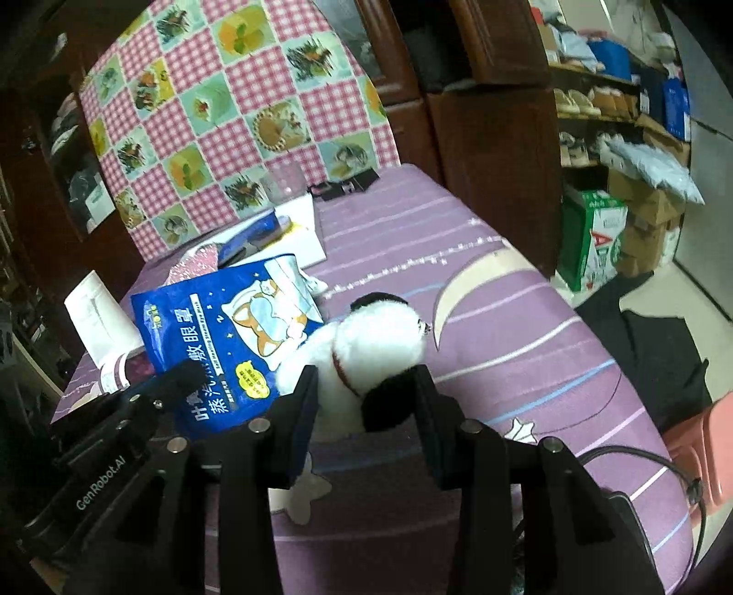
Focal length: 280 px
Query: does the point at column 217, row 291 sit closer to the lens than the point at column 307, row 80 does
Result: Yep.
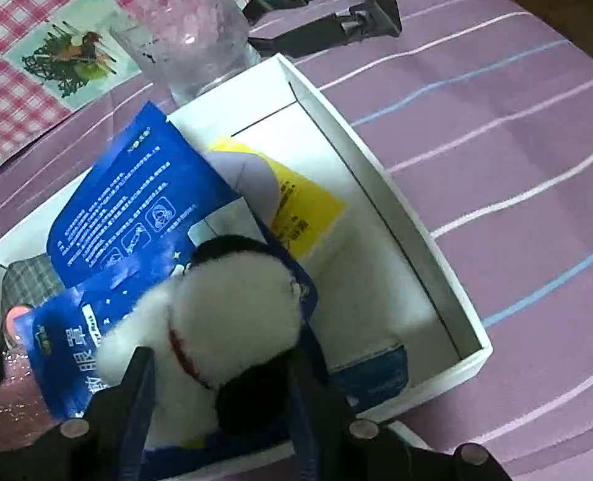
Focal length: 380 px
Query: does the point at column 309, row 434 sit closer to the lens than the point at column 322, row 314 does
Result: Yep.
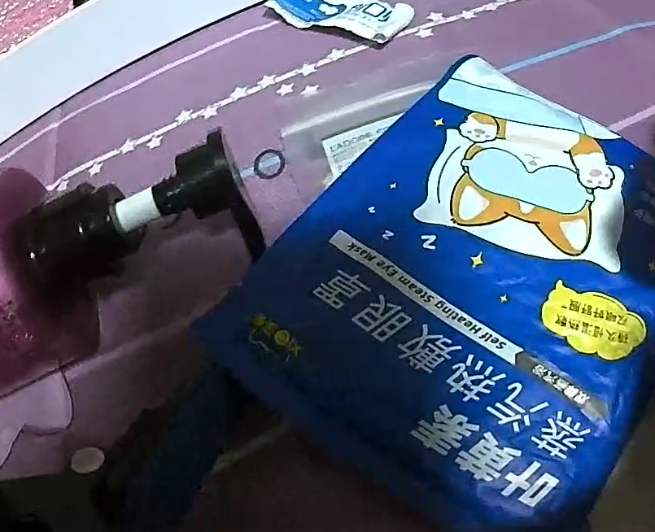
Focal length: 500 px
Query: does the point at column 137, row 43 sit closer to the lens than the point at column 131, row 336 does
Result: Nope.
